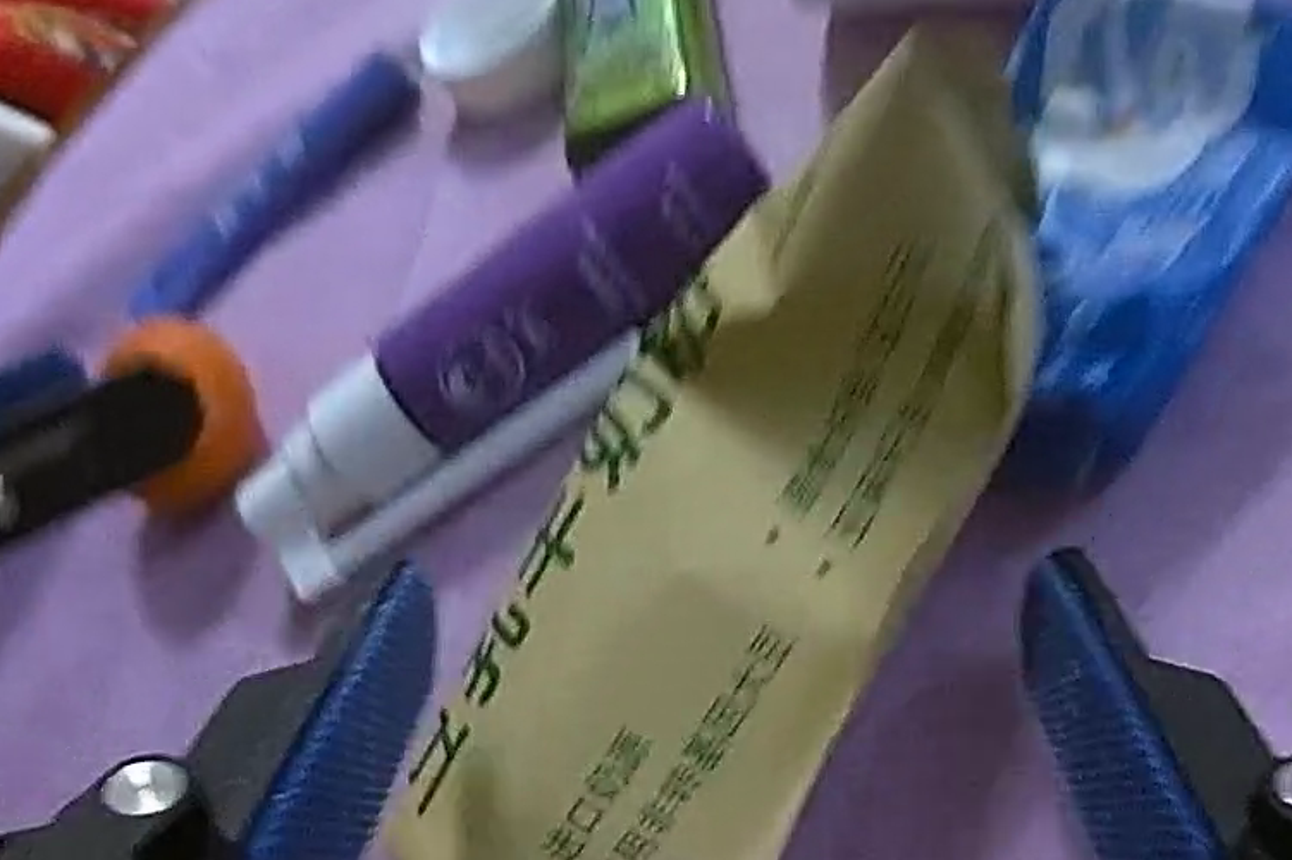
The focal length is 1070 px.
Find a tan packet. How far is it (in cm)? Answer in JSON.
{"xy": [790, 453], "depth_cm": 14.1}
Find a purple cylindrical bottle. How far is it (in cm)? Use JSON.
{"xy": [589, 265], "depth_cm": 18.7}
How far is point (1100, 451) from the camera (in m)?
0.145
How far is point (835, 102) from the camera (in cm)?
21.9
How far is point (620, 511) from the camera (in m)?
0.142
